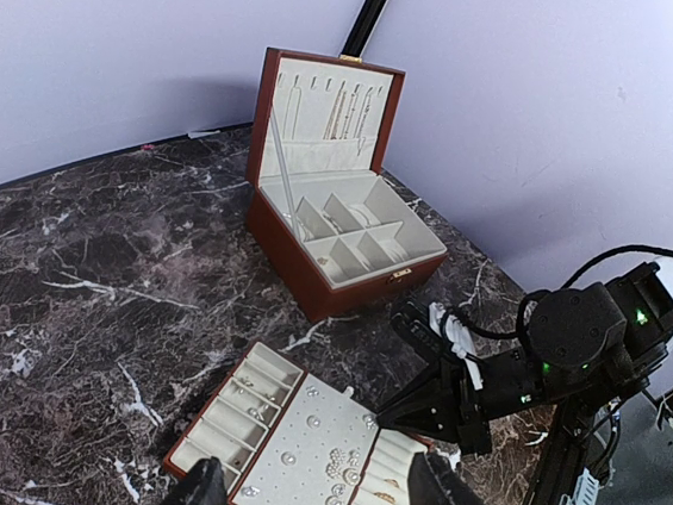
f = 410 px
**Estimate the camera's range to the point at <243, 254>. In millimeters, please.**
In this image, the depth of the point at <243, 254> is roughly 492 mm.

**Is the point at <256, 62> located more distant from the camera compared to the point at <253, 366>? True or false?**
True

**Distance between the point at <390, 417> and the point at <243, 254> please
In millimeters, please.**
A straight line from the point at <390, 417> to the point at <243, 254> would be 259 mm long.

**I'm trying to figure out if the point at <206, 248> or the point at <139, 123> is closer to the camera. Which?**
Checking the point at <206, 248> against the point at <139, 123>, the one with less depth is the point at <206, 248>.

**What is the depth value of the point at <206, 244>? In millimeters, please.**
The estimated depth of the point at <206, 244> from the camera is 477 mm.

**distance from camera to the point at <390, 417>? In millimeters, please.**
The point at <390, 417> sits 365 mm from the camera.

